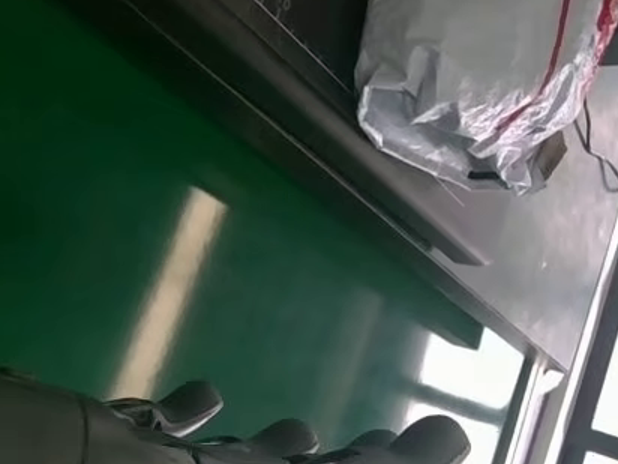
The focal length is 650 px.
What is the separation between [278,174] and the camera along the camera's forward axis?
0.369 metres

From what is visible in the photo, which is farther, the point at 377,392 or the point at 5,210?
the point at 377,392

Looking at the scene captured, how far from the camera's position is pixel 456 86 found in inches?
9.69

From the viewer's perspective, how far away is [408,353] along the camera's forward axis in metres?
0.486

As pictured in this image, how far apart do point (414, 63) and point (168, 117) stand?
0.412 feet

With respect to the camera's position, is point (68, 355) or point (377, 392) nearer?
point (68, 355)

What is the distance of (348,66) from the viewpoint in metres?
0.281

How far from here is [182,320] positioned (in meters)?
0.334

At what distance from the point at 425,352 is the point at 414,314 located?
0.039 m

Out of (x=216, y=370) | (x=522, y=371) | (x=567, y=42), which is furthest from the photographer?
(x=522, y=371)

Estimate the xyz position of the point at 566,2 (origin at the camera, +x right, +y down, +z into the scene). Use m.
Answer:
(0.098, -0.087, 0.253)

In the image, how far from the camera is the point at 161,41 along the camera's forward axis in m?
0.261

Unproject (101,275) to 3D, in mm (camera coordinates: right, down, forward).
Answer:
(-97, 20, 297)

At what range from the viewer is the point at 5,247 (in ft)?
0.864

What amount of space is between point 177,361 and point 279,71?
0.162 metres

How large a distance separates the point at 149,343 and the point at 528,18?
8.79 inches

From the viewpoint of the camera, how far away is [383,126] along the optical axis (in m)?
0.276

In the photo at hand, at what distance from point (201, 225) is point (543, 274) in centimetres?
31.2

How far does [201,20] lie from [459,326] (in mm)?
376

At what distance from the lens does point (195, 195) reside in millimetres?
331

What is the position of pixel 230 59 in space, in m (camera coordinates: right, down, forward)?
(-0.030, -0.066, 0.252)

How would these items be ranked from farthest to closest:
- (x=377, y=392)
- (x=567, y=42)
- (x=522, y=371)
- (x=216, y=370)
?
(x=522, y=371)
(x=377, y=392)
(x=216, y=370)
(x=567, y=42)

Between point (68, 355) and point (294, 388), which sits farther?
point (294, 388)
